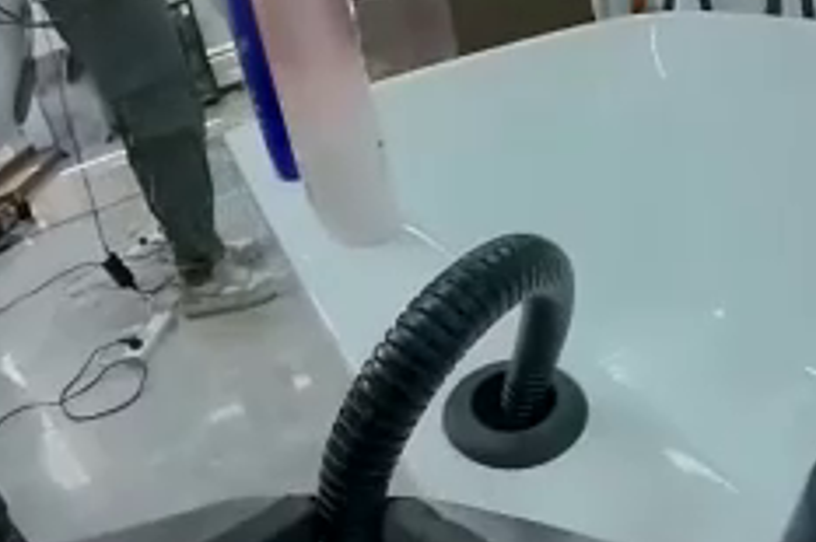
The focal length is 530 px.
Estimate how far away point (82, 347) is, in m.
1.41
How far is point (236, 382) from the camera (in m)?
1.12
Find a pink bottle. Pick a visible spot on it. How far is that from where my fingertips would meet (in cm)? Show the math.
Where the fingertips would meet: at (319, 486), depth ≈ 10.7 cm
Pink bottle: at (302, 8), depth ≈ 24.3 cm
Ahead = object depth − fingertip depth = 24.3 − 10.7 = 13.6 cm
Right of the fingertips ≈ -1.6 cm
Down from the fingertips ≈ -16.3 cm
Total distance = √(ahead² + right² + down²) = √(13.6² + (-1.6)² + (-16.3)²) = 21.3 cm
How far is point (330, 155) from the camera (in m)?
0.27
